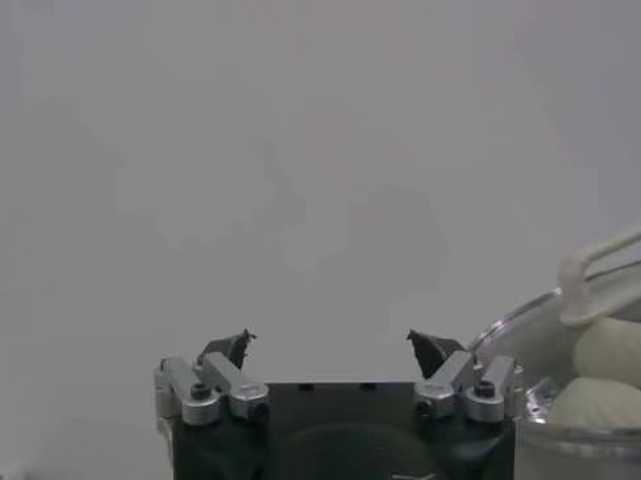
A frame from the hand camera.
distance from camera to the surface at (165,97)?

~0.622 m

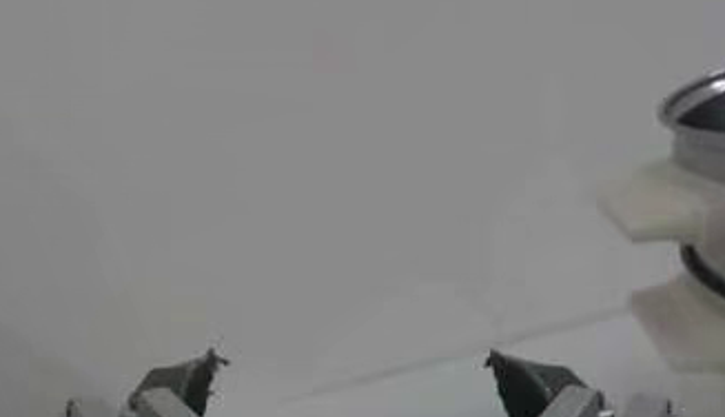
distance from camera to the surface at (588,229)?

~0.655 m

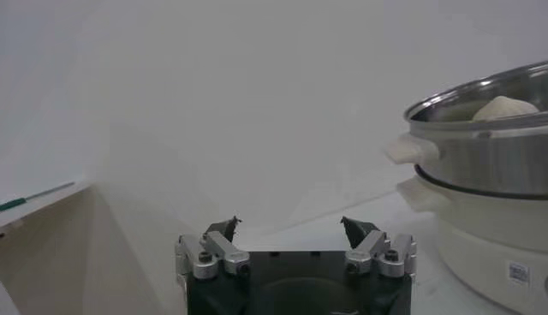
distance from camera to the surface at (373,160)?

~0.651 m

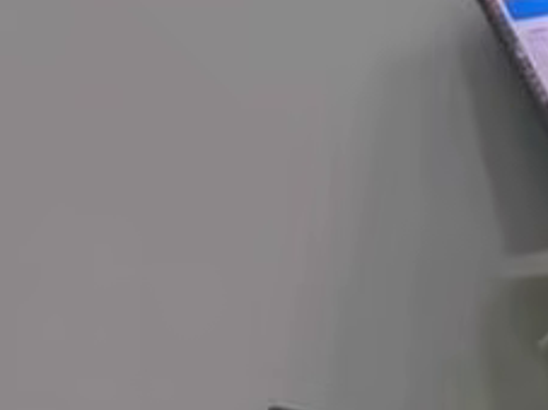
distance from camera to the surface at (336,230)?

~0.673 m

